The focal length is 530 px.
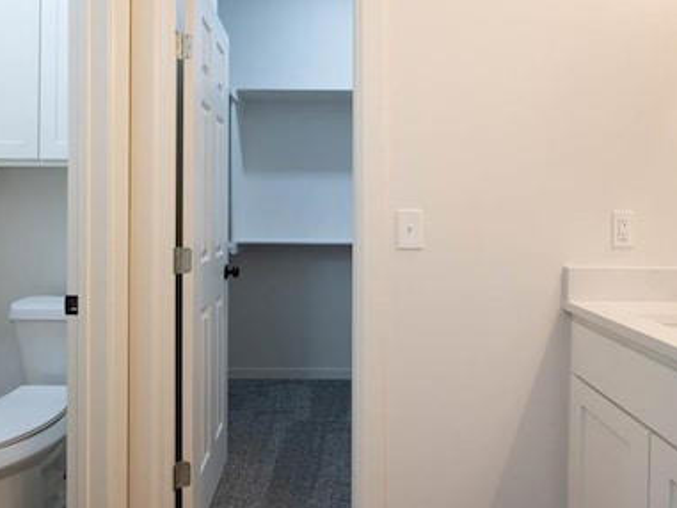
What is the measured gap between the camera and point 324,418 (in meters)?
3.01

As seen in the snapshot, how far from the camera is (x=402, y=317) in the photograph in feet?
5.30

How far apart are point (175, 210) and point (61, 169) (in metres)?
0.96

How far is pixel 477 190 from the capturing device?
62.1 inches

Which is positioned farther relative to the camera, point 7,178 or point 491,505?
point 7,178

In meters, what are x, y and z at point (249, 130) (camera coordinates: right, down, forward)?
(-0.58, -0.83, 3.49)

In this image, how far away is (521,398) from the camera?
1621mm

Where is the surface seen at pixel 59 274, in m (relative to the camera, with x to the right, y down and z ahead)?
(-1.20, 0.08, 2.35)

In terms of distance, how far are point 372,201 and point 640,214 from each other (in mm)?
817

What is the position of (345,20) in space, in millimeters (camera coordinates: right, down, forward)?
(50, -1528, 3359)

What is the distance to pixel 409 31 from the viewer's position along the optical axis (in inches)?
60.5

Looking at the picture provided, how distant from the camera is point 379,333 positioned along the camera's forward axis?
1.60m

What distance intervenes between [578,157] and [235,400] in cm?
249

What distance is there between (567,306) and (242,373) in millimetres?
2569

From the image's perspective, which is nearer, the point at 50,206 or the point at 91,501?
the point at 91,501

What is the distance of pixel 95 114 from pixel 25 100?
751mm

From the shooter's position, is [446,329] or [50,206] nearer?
[446,329]

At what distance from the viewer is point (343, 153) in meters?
3.49

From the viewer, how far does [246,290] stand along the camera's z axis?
3.63 metres

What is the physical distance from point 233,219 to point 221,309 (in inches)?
51.2

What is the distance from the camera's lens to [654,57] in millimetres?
1517
